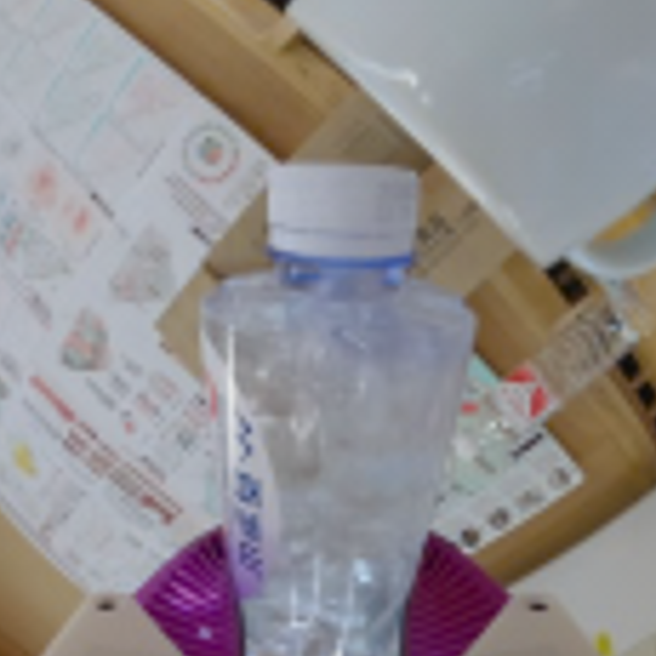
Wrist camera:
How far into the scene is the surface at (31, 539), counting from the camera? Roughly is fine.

110 centimetres

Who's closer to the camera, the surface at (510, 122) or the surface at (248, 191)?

the surface at (510, 122)

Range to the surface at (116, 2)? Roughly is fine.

60 centimetres

